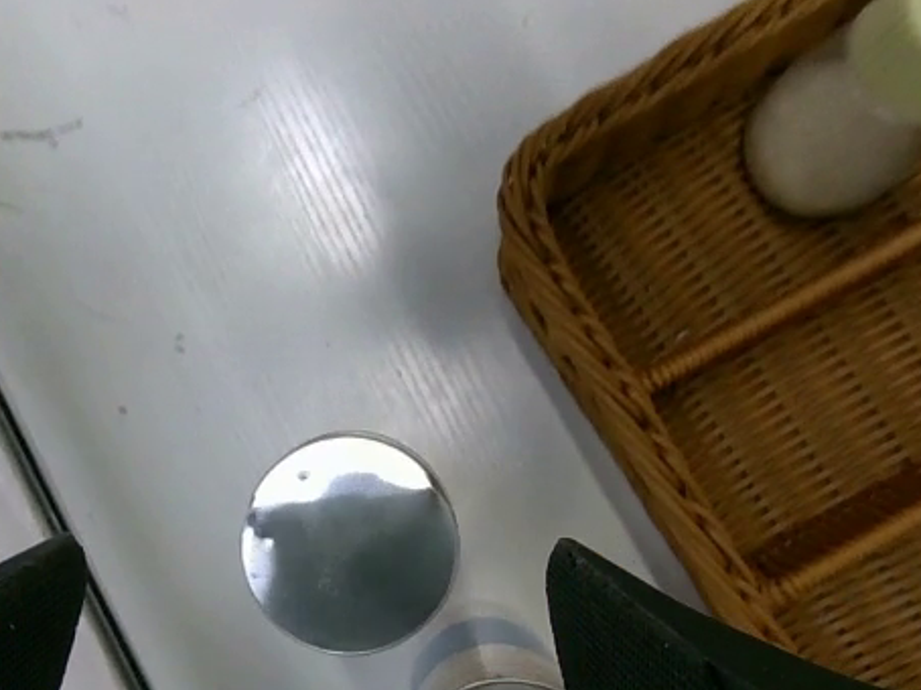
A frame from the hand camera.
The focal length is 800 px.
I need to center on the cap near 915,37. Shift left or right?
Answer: right
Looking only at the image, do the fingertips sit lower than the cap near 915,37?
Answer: yes
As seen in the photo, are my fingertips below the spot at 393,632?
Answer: no
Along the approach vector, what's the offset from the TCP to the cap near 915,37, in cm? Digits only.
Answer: 16.0
